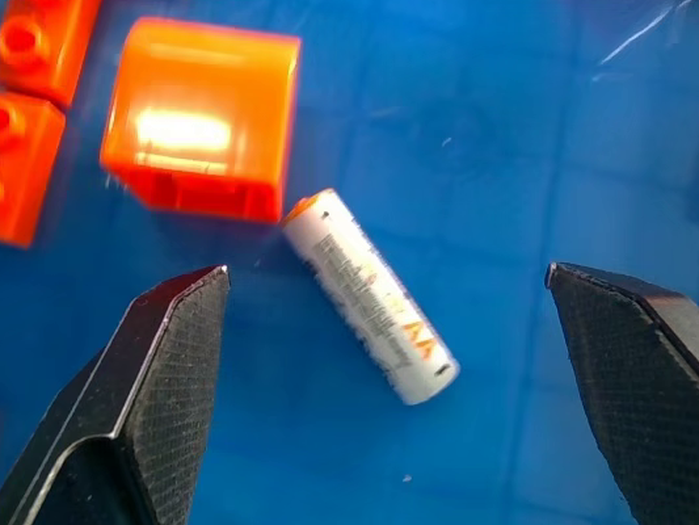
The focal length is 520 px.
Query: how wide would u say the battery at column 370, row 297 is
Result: 1.6 centimeters
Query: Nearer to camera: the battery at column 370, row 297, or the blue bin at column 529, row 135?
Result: The battery
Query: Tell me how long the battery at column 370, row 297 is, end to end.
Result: 5.6 centimeters
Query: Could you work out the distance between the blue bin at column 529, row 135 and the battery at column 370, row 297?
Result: 6.9 centimeters
